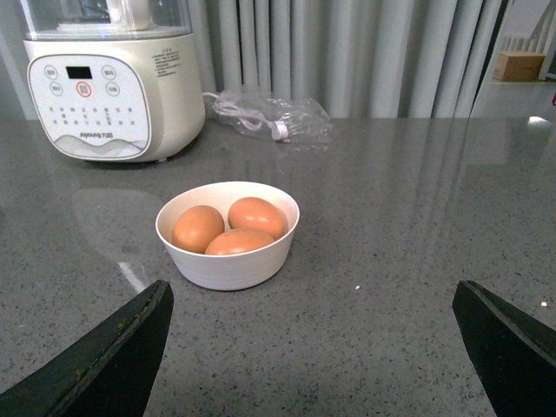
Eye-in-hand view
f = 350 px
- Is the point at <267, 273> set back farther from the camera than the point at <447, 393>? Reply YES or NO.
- YES
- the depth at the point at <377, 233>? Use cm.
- 33.9 centimeters
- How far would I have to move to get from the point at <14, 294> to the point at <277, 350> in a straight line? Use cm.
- 21.4 centimeters
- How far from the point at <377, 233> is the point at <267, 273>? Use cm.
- 13.0 centimeters
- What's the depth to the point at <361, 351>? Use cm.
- 22.3 centimeters
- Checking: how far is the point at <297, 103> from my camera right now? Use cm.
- 60.2 centimeters
